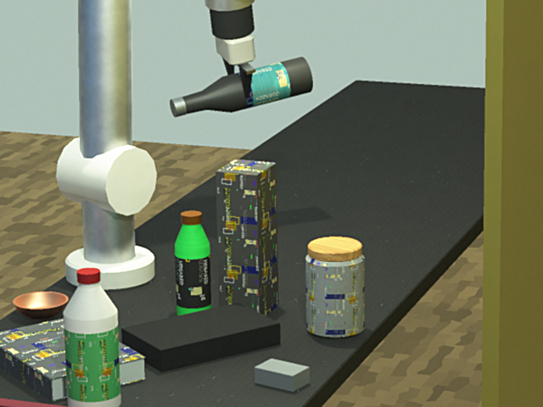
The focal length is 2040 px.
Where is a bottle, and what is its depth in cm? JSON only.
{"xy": [92, 345], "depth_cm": 257.9}
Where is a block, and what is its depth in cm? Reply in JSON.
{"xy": [282, 375], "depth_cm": 266.6}
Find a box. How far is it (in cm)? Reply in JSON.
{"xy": [201, 336], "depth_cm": 278.3}
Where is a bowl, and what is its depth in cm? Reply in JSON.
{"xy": [41, 304], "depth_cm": 300.3}
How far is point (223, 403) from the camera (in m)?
2.630
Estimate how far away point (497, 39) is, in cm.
226.4
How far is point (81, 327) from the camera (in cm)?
257.3
